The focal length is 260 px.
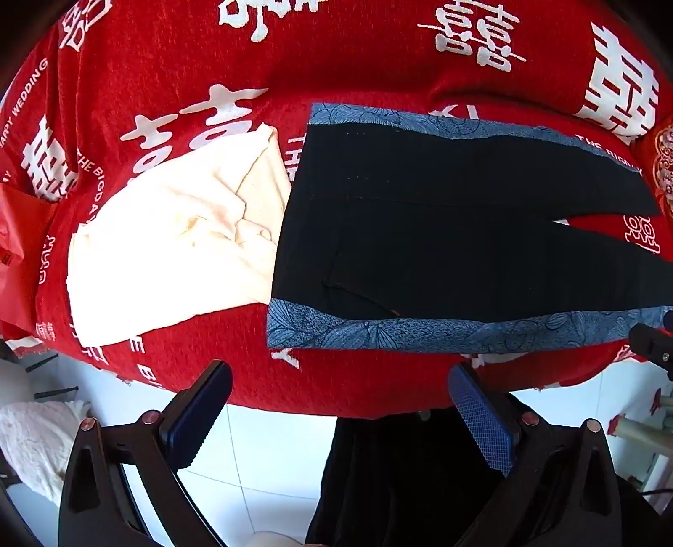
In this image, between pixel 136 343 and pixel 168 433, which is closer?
pixel 168 433

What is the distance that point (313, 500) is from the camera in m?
0.792

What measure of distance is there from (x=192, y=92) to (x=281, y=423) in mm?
1020

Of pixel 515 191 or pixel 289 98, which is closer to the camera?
pixel 515 191

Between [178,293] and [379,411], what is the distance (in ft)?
1.042

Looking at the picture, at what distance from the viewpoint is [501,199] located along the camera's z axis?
285 mm

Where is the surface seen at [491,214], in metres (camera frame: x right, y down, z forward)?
(0.196, -0.090, 0.280)

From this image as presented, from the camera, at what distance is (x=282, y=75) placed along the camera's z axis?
0.336 meters

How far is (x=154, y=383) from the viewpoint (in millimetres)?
342

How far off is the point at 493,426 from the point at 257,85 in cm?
53.5

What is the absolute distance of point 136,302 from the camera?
0.333 metres

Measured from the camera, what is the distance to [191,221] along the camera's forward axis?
1.092ft

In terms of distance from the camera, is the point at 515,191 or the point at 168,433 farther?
the point at 515,191

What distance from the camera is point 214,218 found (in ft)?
1.068

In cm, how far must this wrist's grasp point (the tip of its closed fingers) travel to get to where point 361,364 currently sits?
17.1

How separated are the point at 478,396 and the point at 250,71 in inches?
20.33

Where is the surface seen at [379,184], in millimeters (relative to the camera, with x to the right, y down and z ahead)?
(53, -126, 306)

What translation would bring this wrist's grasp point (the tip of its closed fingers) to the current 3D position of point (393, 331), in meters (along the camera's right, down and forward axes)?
(0.056, 0.011, 0.120)

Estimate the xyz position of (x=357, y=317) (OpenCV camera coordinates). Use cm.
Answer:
(2.1, 3.3, 26.4)

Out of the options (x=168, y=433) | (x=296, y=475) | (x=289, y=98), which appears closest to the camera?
(x=168, y=433)

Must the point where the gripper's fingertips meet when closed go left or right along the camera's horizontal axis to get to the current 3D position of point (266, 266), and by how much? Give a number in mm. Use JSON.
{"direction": "left", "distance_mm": 85}

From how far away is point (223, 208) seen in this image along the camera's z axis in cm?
32.9

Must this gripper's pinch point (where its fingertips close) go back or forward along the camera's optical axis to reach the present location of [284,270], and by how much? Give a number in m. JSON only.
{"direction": "forward", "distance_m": 0.151}

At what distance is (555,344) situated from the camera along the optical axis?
9.59 inches

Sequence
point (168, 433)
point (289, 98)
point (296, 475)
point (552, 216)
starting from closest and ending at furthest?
point (168, 433)
point (552, 216)
point (289, 98)
point (296, 475)

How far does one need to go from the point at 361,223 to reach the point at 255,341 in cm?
18.9

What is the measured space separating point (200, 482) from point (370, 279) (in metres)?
1.272
